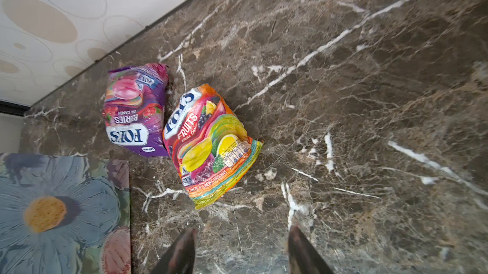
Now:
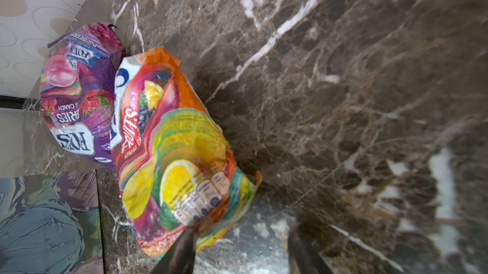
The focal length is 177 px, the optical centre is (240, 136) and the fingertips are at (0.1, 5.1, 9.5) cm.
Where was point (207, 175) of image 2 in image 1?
[241, 141]
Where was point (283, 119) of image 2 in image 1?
[271, 123]
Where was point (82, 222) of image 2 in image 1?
[120, 197]
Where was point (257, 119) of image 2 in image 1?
[258, 123]
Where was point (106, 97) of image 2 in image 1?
[159, 108]
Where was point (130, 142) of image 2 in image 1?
[185, 133]
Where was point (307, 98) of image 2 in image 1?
[281, 114]
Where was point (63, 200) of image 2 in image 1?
[110, 179]
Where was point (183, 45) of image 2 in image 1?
[215, 83]
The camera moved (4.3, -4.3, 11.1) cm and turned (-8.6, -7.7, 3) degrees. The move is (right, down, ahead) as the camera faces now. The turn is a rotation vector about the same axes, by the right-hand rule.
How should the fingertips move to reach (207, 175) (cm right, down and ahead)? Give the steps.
Match in image 1: (241, 141)
Lens distortion: small
With the camera's turn undone = (241, 141) rotated by (8.6, 7.7, -3) degrees = (265, 114)
Parallax in y = 114 - 175 = -61 px
Pixels from centre = 114 - 136 = -22 px
Depth = (focal length * move down - pixels from centre * move ahead) / parallax = (177 * (-4.3) - (-22) * 11.1) / (-61) = (-761.1 - (-244.2)) / (-61) = -516.9 / (-61) = 8.5 cm
Right of the camera ≈ -1.6 cm
Down from the camera ≈ 1.7 cm
Offset = (right, down, depth) - fingertips = (-1.6, 1.7, 8.5) - (0.1, 5.1, 9.5) = (-1.7, -3.4, -1.0) cm
Between the fingers? no
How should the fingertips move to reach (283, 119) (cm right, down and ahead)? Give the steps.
Match in image 1: (271, 123)
Lens distortion: small
With the camera's turn undone = (271, 123) rotated by (8.6, 7.7, -3) degrees = (296, 92)
Parallax in y = 92 - 119 = -27 px
Pixels from centre = 92 - 136 = -44 px
Depth = (focal length * move down - pixels from centre * move ahead) / parallax = (177 * (-4.3) - (-44) * 11.1) / (-27) = (-761.1 - (-488.4)) / (-27) = -272.7 / (-27) = 10.1 cm
Right of the camera = (x - centre x) * depth / focal length = (283 - 240) * 10.1 / 177 = 2.5 cm
Down from the camera = (y - centre y) * depth / focal length = (119 - 136) * 10.1 / 177 = -1.0 cm
Offset = (right, down, depth) - fingertips = (2.5, -1.0, 10.1) - (0.1, 5.1, 9.5) = (2.4, -6.1, 0.6) cm
Between the fingers? no
